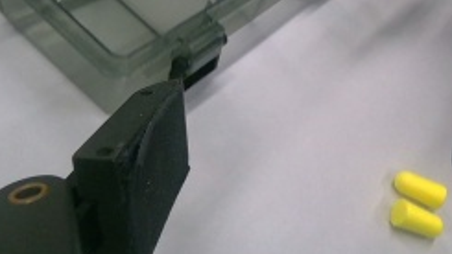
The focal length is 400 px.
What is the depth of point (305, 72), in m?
0.217
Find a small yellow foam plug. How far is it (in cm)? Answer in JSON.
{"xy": [425, 190], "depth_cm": 19.2}
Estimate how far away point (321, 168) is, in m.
0.188
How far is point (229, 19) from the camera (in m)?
0.185
